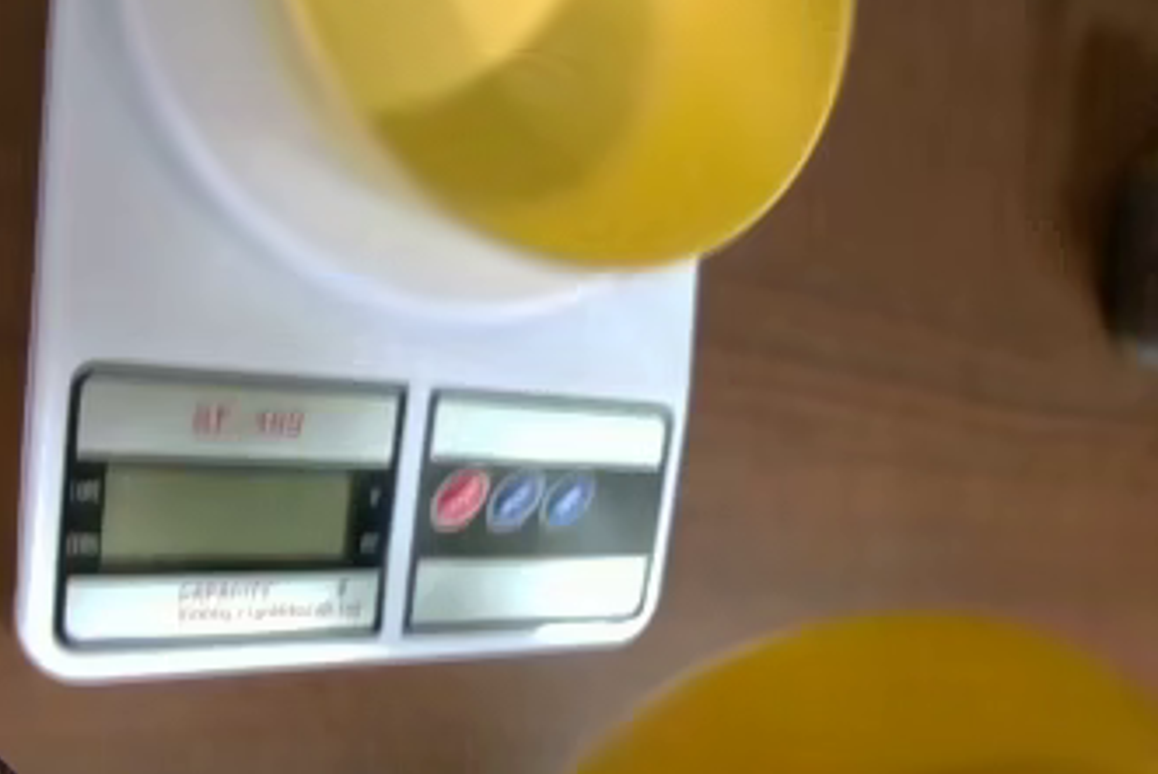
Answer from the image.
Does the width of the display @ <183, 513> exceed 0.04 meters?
No.
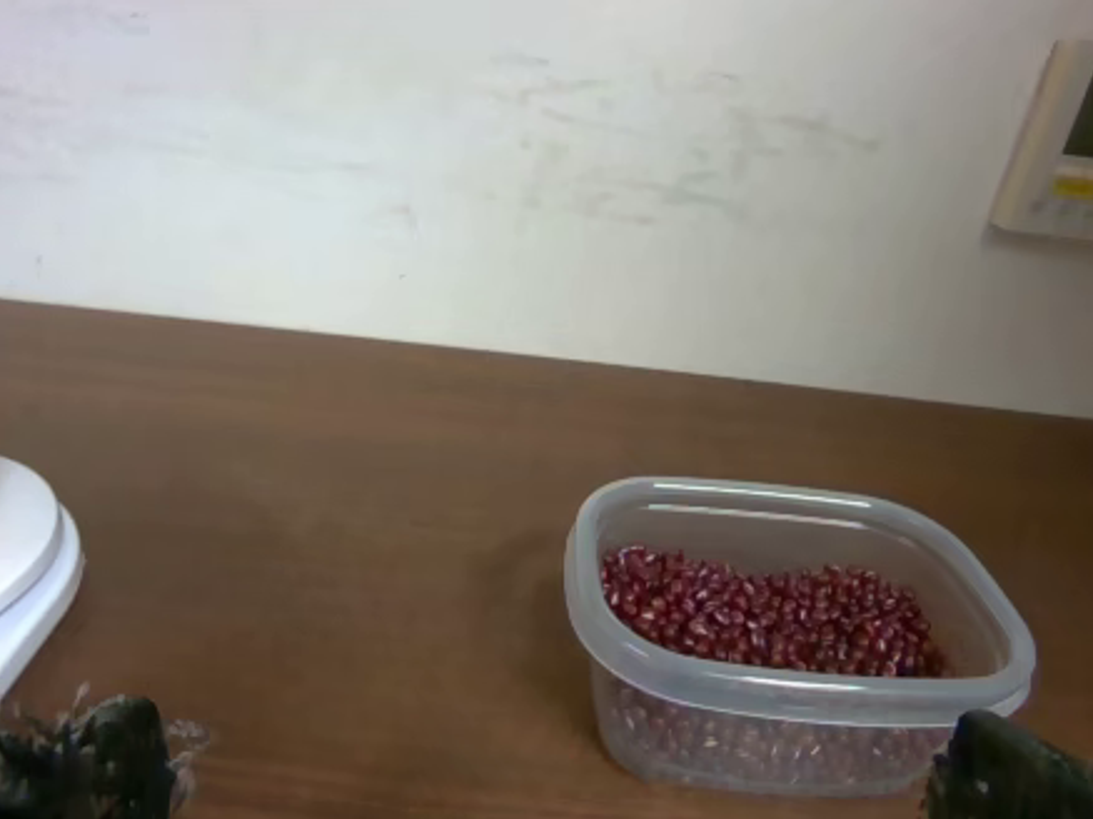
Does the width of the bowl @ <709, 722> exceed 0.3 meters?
No.
